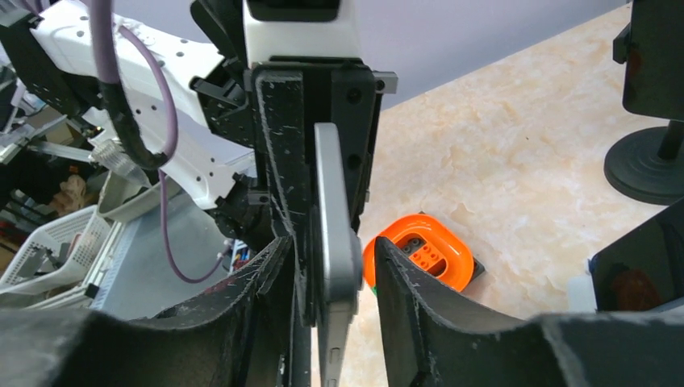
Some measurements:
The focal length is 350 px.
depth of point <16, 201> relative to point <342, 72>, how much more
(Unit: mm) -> 2530 millimetres.
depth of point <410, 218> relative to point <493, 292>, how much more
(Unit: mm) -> 86 millimetres.
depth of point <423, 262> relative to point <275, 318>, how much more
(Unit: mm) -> 337 millimetres.
